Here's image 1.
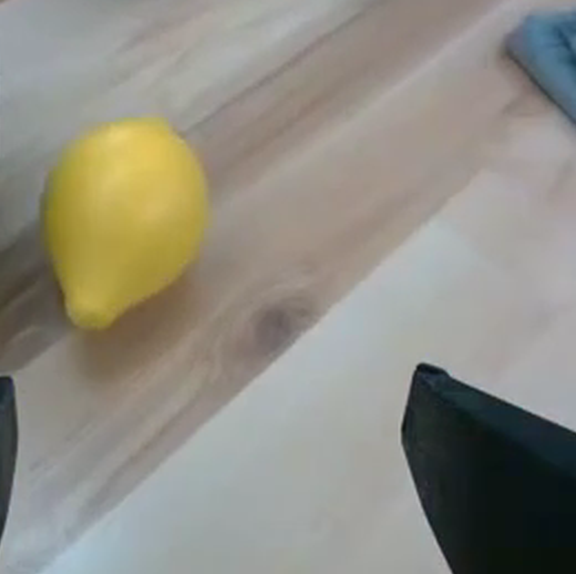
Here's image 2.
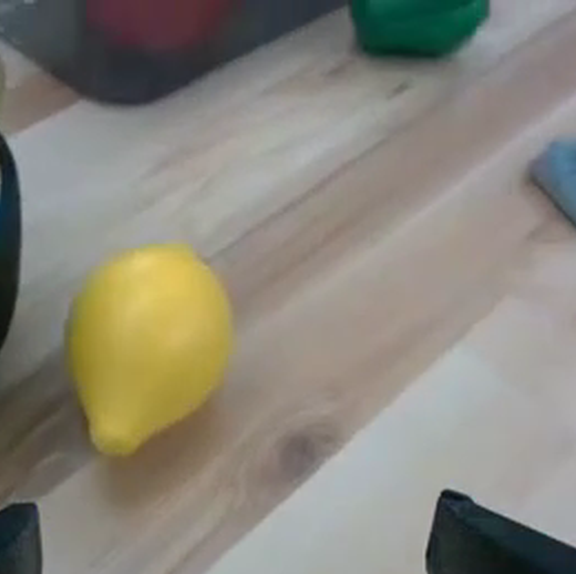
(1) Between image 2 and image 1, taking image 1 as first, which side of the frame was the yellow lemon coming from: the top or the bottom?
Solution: the top
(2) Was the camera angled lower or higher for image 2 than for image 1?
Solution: higher
